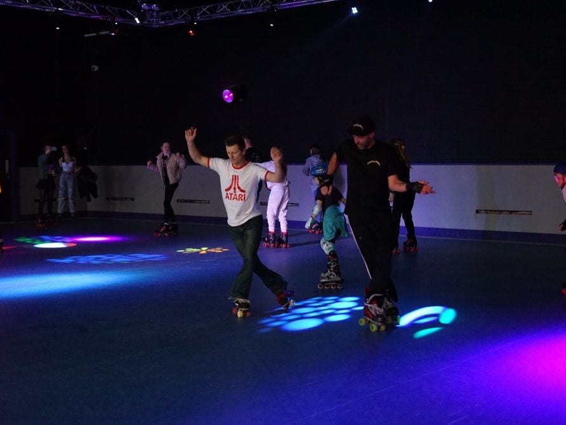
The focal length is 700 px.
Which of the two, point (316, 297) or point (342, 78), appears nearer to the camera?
point (316, 297)

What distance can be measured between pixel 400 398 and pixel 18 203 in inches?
570

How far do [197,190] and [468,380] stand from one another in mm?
12469

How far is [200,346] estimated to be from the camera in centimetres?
506

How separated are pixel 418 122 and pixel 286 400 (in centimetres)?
990

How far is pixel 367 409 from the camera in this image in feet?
12.3

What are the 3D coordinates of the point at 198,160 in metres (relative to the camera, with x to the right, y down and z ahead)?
(-0.73, -0.45, 6.03)

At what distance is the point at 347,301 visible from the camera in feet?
22.2

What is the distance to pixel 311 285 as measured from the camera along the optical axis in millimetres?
7655

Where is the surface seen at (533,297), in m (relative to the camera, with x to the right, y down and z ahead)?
(2.48, 0.85, 6.93)

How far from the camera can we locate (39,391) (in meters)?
4.04

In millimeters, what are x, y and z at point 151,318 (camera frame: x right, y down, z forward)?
(-1129, 909, 5990)

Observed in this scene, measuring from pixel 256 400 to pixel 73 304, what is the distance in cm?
326

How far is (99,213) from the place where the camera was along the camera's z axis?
18100 mm

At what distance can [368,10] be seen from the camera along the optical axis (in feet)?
44.7

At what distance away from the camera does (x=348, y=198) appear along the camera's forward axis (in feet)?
18.7

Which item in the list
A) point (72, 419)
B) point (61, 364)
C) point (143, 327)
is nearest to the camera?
point (72, 419)

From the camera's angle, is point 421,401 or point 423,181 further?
point 423,181

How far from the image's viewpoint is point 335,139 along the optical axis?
14.2 meters

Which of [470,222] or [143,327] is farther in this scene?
[470,222]

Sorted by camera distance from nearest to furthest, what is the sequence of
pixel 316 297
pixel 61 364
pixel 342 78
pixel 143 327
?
pixel 61 364, pixel 143 327, pixel 316 297, pixel 342 78

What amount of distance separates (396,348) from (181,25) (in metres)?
13.0

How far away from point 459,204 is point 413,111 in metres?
2.02
